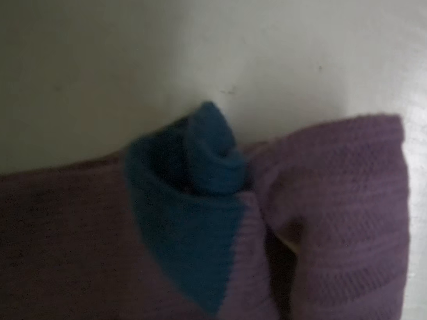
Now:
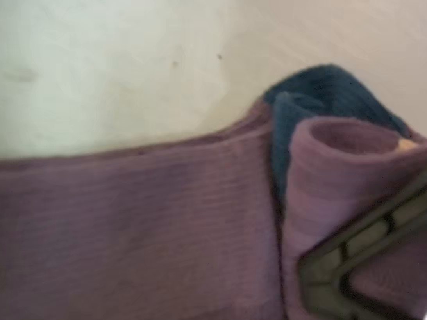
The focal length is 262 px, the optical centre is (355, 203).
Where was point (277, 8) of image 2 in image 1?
[396, 6]
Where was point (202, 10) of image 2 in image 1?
[338, 20]
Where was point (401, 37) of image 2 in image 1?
out of view
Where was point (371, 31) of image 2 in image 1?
out of view
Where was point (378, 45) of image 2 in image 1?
out of view
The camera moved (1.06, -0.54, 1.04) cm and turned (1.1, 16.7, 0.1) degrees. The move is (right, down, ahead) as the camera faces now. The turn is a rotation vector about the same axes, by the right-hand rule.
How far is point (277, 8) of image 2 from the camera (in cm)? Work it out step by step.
In image 1: (396, 6)
Lens distortion: small, but non-square pixels can throw off triangulation
Depth: about 7.4 cm
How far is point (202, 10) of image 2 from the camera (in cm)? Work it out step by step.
In image 1: (338, 20)
Lens distortion: small, but non-square pixels can throw off triangulation
Depth: about 6.7 cm
